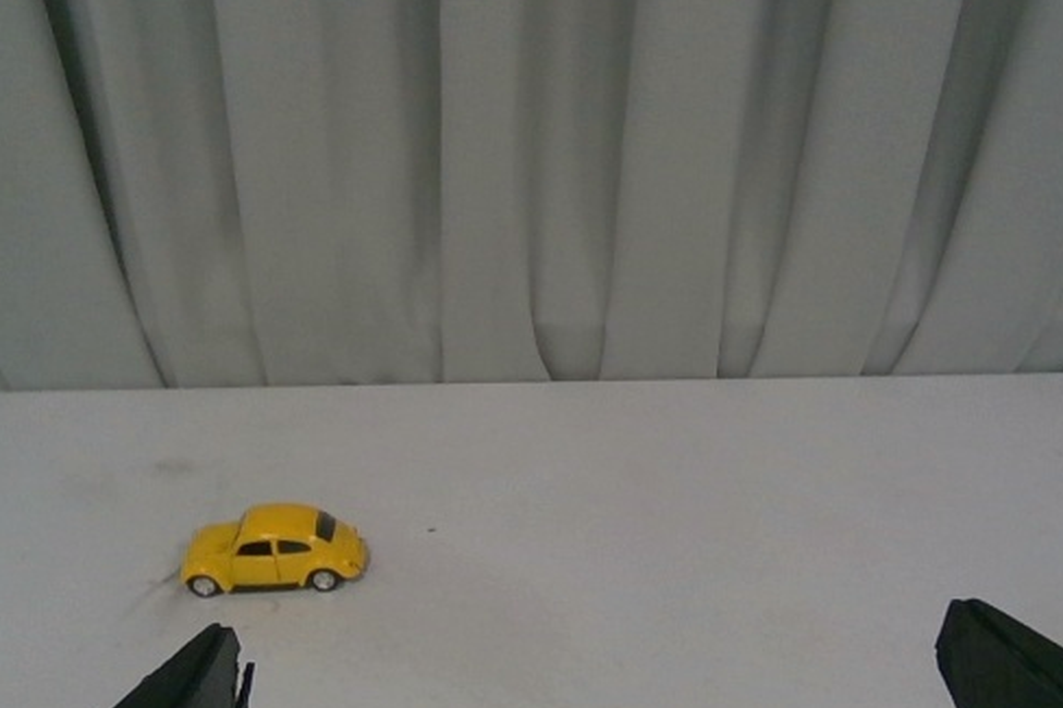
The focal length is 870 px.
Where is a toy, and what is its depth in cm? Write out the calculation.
Pixel: (282, 545)
Edges: (187, 552), (365, 545)
Size in pixels = √((365 - 187)² + (552 - 545)²) = 178 px
Real size ≈ 9.9 cm
Distance from the camera = focal length × real size / size in pixels = 870 × 9.9 / 178 = 48.4 cm
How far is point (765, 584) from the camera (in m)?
0.507
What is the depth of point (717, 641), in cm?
46.6
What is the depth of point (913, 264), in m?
0.624
